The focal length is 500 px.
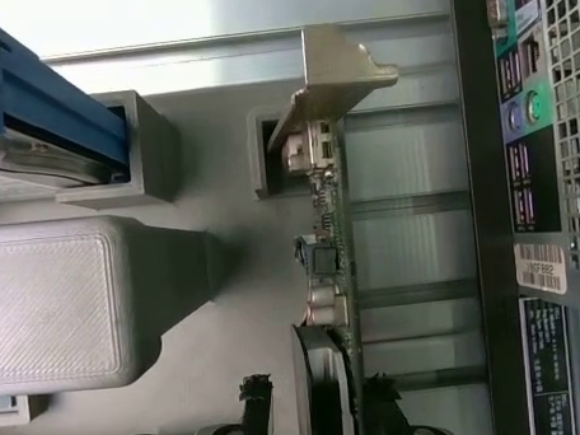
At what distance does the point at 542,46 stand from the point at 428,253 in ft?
0.305

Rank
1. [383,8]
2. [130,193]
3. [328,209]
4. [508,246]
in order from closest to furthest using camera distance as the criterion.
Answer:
[328,209], [130,193], [508,246], [383,8]

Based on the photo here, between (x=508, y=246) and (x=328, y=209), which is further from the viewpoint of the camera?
(x=508, y=246)

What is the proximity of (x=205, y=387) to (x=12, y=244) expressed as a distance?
0.156 meters

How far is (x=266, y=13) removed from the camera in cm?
23.1

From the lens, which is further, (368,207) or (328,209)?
(368,207)

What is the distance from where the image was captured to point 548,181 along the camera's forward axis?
178 millimetres

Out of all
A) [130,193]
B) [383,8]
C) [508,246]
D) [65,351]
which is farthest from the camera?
[383,8]

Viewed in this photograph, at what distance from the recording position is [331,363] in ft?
0.475

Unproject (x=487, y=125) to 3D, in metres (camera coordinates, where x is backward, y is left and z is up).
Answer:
(-0.209, -0.082, 0.038)

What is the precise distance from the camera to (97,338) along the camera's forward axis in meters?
0.079

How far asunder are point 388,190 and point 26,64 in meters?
0.153

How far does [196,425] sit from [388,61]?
184mm

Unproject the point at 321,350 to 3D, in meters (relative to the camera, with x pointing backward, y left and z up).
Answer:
(-0.147, -0.009, -0.040)

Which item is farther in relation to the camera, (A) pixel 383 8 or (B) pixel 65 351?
(A) pixel 383 8

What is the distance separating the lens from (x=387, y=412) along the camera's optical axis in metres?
0.123

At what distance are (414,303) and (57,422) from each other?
0.556 feet

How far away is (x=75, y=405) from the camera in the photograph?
21.9 cm

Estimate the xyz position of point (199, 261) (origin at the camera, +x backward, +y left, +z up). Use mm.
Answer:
(-191, 35, -17)

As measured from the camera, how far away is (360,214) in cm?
22.5

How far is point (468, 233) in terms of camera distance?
0.223 metres

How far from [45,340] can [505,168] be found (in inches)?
7.36

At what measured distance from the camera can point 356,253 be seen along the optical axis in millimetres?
225
